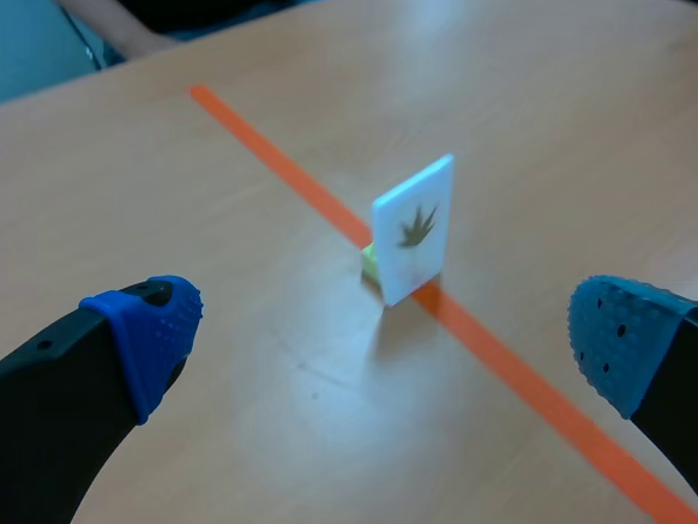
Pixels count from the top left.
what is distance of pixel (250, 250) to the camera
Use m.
0.342

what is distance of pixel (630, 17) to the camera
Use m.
0.586

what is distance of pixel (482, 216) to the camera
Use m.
0.362

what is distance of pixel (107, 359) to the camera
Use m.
0.083

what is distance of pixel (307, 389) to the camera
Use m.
0.272

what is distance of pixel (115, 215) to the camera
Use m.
0.366

